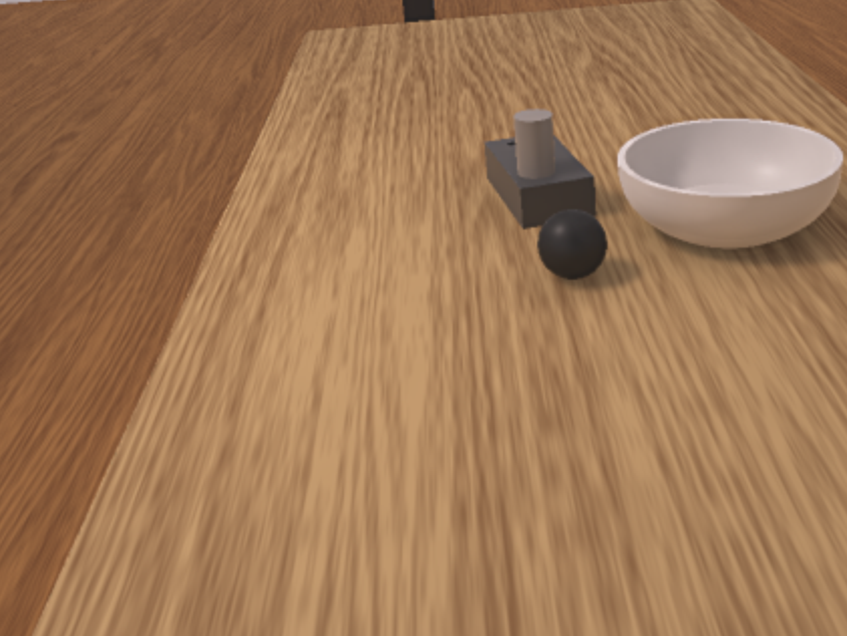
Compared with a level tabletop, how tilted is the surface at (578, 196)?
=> About 90 degrees
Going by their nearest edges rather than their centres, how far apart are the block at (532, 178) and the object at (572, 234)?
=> About 0.06 m
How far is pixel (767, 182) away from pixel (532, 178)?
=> About 0.17 m
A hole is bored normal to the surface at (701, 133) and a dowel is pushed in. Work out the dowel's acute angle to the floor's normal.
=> About 84 degrees
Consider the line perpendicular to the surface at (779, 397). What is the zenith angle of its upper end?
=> About 0 degrees
